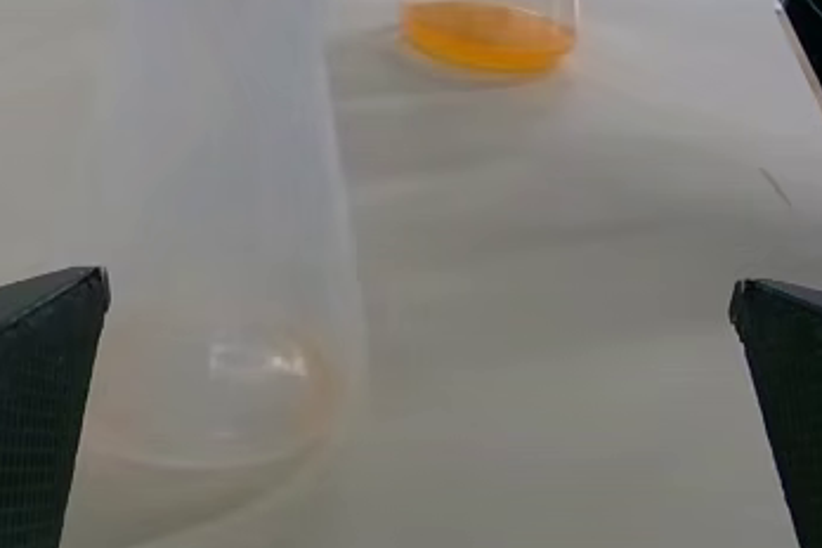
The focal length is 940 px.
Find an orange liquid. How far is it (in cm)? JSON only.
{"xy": [464, 31], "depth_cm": 45.4}
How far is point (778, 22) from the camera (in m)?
0.519
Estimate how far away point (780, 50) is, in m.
0.504
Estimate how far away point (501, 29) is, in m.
0.450
